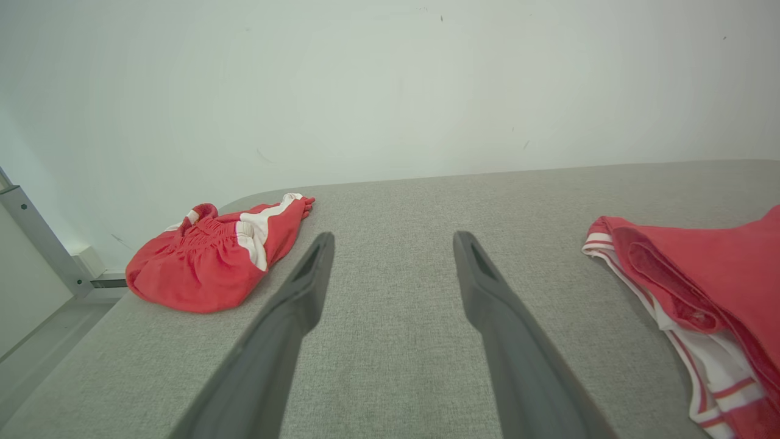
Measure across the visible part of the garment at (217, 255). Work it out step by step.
Physical size ≈ 21.8 cm
Endpoints: (154, 302), (300, 194)
Apparent size = √((300 − 154)² + (302 − 194)²) = 182 px
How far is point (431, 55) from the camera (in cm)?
55.7
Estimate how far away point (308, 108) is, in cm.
60.3
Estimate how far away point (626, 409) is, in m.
0.177
